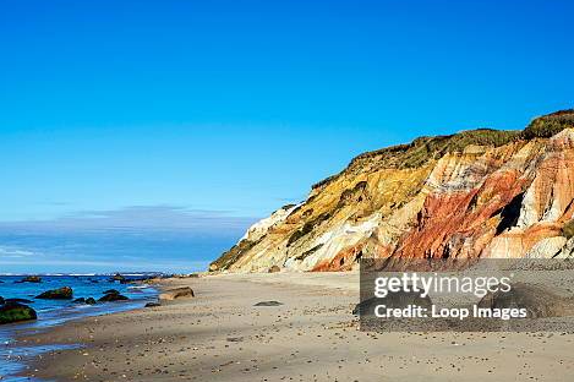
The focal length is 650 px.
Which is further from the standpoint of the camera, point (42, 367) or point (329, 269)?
point (329, 269)

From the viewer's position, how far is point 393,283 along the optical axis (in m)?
26.9

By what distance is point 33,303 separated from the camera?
1881 inches

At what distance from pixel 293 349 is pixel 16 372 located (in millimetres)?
6023

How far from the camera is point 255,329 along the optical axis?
19350mm

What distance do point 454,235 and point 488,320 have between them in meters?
37.9

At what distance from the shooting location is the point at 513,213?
5082 cm

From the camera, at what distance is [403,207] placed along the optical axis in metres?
69.3

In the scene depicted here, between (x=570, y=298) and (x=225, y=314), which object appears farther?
(x=225, y=314)

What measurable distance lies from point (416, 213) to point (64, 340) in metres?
51.8

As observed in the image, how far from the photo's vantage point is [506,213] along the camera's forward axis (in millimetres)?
51882

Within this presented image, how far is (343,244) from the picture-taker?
223 ft

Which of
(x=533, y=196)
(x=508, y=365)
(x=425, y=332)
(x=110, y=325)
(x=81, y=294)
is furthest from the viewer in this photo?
(x=81, y=294)

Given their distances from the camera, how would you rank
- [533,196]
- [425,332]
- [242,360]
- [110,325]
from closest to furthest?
[242,360] < [425,332] < [110,325] < [533,196]

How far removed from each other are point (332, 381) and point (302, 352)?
11.6 feet

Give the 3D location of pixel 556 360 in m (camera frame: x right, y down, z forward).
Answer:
(4.81, 3.03, 11.47)

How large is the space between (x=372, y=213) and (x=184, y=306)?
44528 mm

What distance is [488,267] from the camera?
4125 centimetres

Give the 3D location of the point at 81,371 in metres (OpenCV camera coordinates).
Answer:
(-4.32, 3.79, 13.57)

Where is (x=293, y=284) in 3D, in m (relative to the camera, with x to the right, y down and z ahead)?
(0.43, 6.61, 45.65)

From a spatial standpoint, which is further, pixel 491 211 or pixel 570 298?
pixel 491 211

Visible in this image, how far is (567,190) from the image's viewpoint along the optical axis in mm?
46326

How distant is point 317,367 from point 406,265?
154 feet
